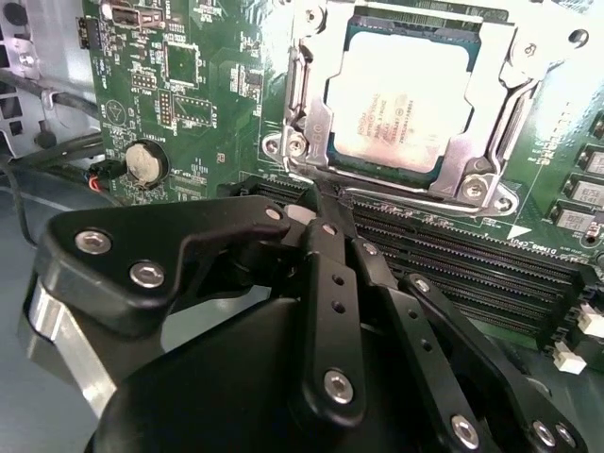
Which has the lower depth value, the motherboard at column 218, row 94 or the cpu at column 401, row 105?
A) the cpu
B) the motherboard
A)
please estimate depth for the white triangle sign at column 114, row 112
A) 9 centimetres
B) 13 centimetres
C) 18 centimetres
C)
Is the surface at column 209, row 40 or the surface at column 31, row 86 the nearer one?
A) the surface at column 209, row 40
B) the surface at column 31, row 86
A)
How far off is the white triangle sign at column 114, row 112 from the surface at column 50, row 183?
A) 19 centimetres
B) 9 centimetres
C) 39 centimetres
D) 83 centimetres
B)
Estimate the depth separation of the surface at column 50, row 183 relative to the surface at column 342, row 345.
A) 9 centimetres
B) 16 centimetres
B)
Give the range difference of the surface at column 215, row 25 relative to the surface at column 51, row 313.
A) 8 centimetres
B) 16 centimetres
A)
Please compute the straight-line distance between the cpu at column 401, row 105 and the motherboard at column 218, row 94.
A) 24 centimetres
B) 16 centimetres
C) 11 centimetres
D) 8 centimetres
D)
